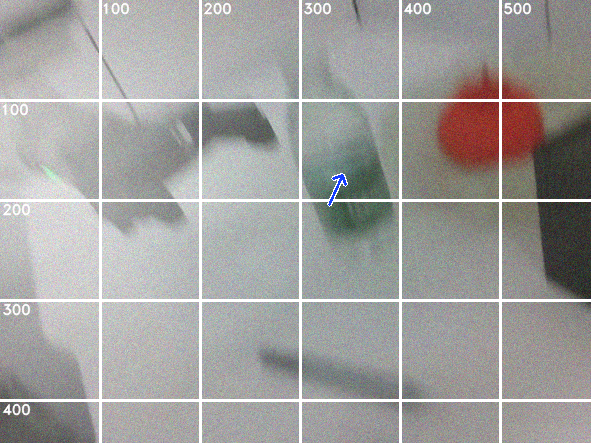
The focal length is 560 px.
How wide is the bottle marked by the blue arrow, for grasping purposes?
57 millimeters

